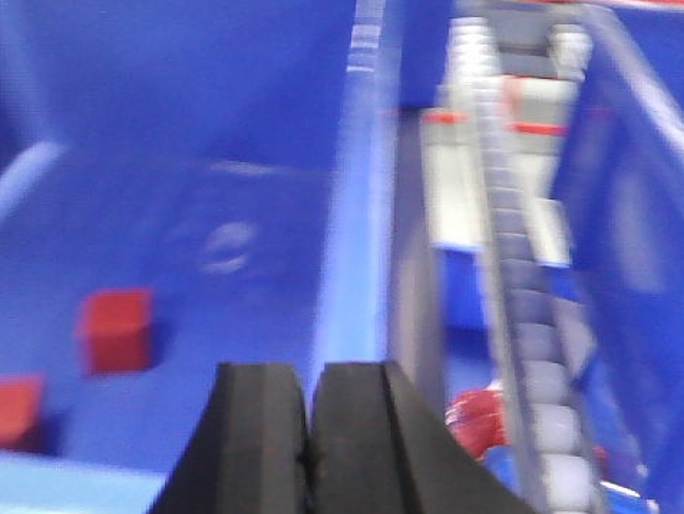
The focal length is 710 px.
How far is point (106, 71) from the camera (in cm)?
59.9
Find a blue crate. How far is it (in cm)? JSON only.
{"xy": [641, 129], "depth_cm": 38.5}
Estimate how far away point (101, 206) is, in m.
0.57
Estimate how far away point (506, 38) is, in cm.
102.8
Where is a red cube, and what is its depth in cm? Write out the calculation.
Location: (115, 320)
Edges: (114, 290), (114, 372)
Apparent size = 372 − 290 = 82 px
Actual size ≈ 4.8 cm
Distance from the camera = focal length × actual size / apparent size = 710 × 4.8 / 82 = 41.6 cm
